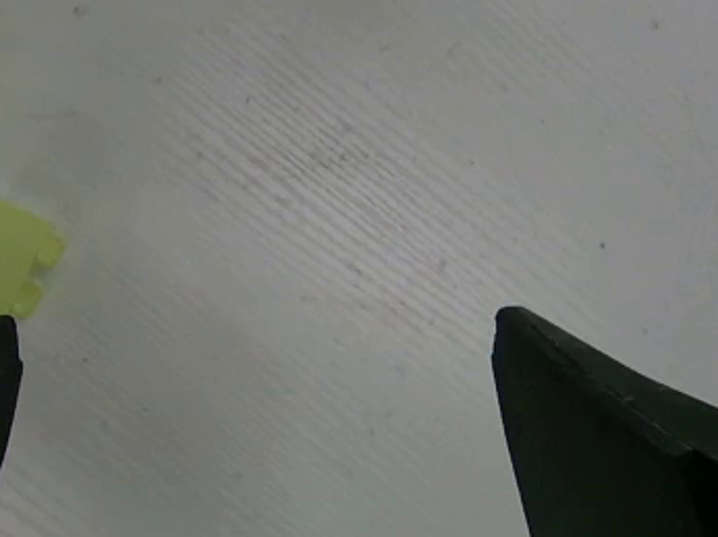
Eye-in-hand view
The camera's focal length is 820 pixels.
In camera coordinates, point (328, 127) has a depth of 11in.
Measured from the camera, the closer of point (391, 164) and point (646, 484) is point (646, 484).
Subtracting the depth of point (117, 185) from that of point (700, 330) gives 2in.
